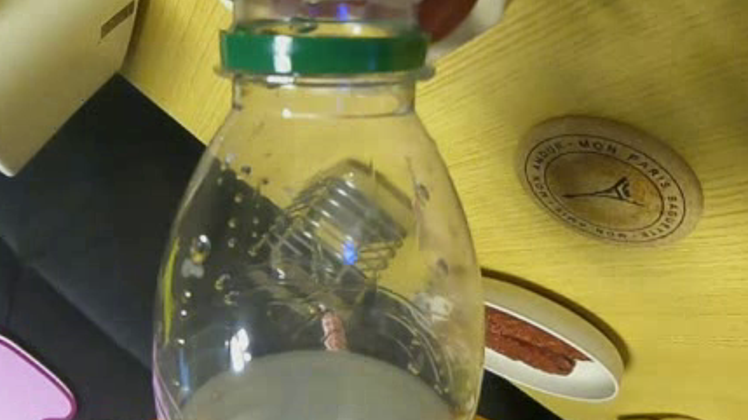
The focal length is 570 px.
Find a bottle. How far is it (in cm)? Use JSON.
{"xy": [319, 330], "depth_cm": 8.3}
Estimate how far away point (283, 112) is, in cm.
8.4
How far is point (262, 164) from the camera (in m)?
0.084
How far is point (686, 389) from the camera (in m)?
0.439
